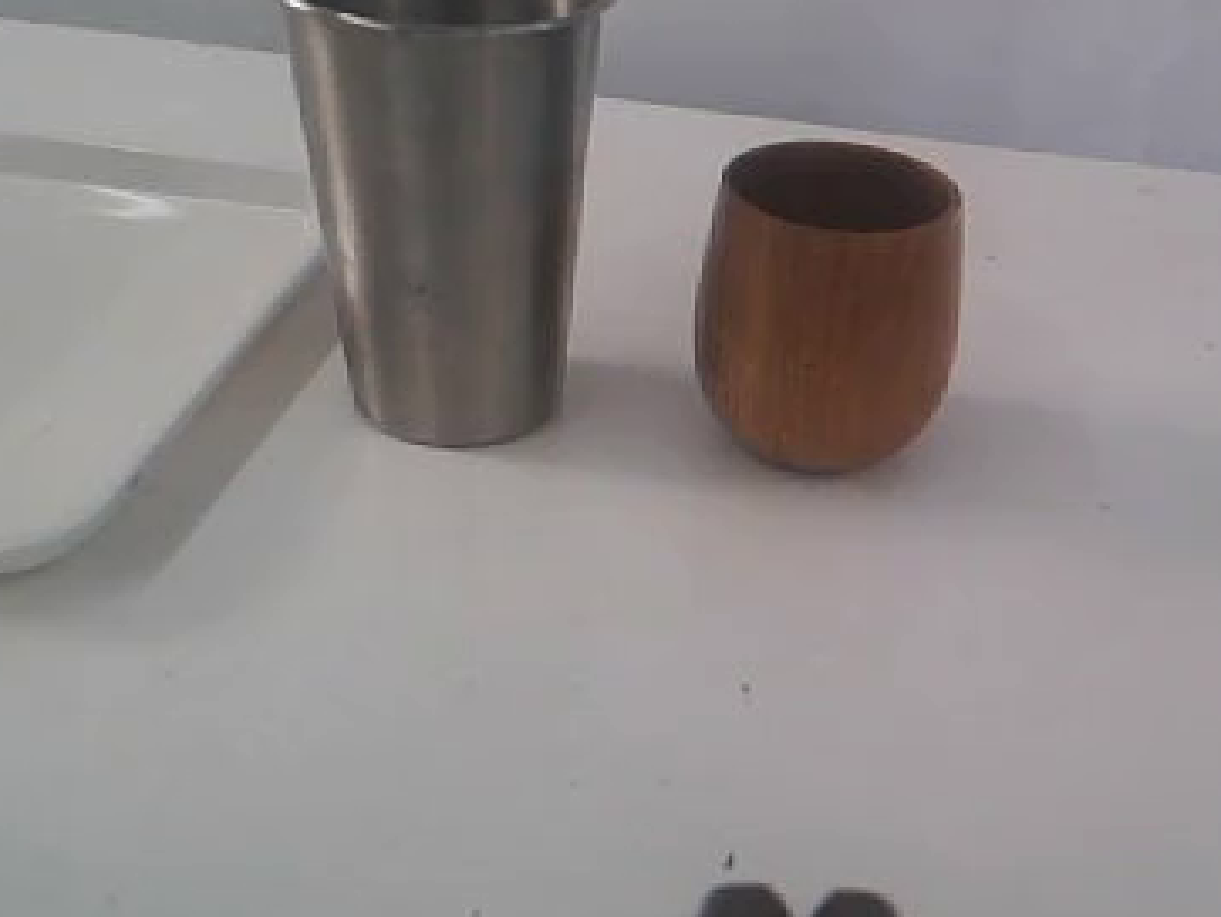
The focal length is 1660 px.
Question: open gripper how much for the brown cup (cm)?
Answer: 7 centimetres

